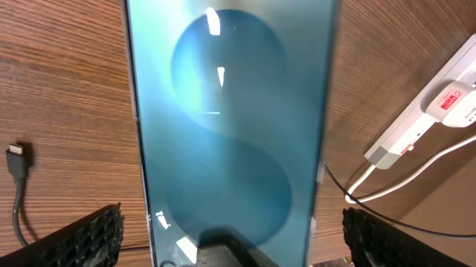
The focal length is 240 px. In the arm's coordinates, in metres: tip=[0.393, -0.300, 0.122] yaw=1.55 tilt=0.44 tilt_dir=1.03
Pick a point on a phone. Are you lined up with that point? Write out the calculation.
Phone: pixel (230, 58)
Where the gripper would land: (234, 215)
Gap right in the image ~ 0.007 m
Gap up in the image ~ 0.056 m
Image right, in the arm's axes = (cos(yaw), sin(yaw)) = (cos(1.55), sin(1.55)) = (0.021, 1.000)
Image up, in the arm's axes = (-sin(yaw), cos(yaw)) = (-1.000, 0.021)
Move = gap right * image right + gap up * image up = 0.007 * (0.021, 1.000) + 0.056 * (-1.000, 0.021) = (-0.056, 0.008) m
Target = tip + move = (0.393, -0.300) + (-0.056, 0.008) = (0.337, -0.292) m
Length of the move = sqrt((-0.056)**2 + 0.008**2) = 0.057 m
Lined up (within 0.02 m)? 0.057 >= 0.02, so no
